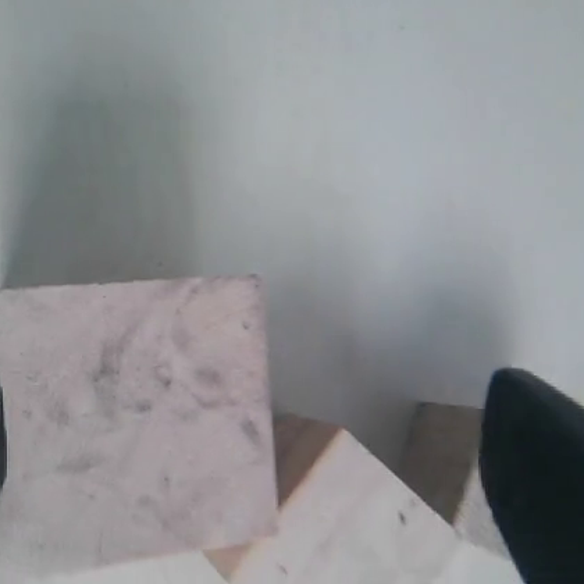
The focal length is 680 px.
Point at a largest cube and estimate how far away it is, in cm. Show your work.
Position in the image: (131, 413)
Opposite edges: (120, 284), (137, 556)
Size in the image = √((137 - 120)² + (556 - 284)²) = 273 px
True size ≈ 7.3 cm
Depth = focal length · true size / size in the image = 680 · 7.3 / 273 = 18.2 cm
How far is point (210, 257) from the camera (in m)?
0.289
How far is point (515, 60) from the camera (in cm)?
34.2
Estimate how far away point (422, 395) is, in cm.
30.4
